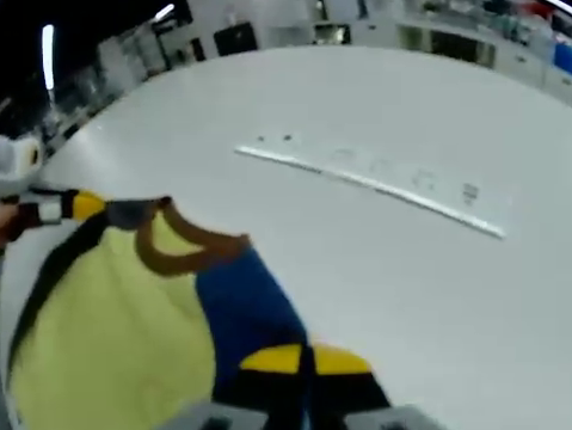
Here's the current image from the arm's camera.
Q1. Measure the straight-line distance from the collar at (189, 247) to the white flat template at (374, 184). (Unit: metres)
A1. Close to 0.167 m.

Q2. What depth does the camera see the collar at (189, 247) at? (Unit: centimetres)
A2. I'd say 19.4 cm.

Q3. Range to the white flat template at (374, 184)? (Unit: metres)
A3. Roughly 0.212 m from the viewpoint.

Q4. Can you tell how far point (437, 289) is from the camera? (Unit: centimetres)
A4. The camera is 13.6 cm from point (437, 289).

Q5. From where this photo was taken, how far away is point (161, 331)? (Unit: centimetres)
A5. 14.7 cm.

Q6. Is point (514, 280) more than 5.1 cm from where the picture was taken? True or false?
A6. True.

